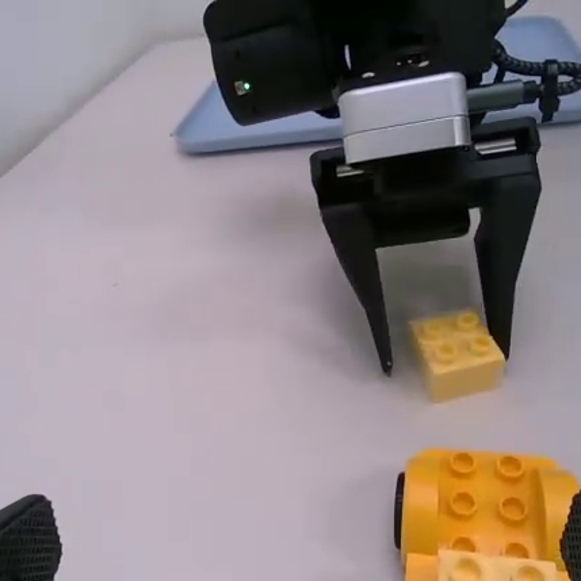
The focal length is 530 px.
Q: The small yellow block located at <462, 359> — how wide is it in reality?
A: around 3.4 cm
Q: Looking at this photo, what's the depth of the small yellow block located at <462, 359>?
A: around 23.0 cm
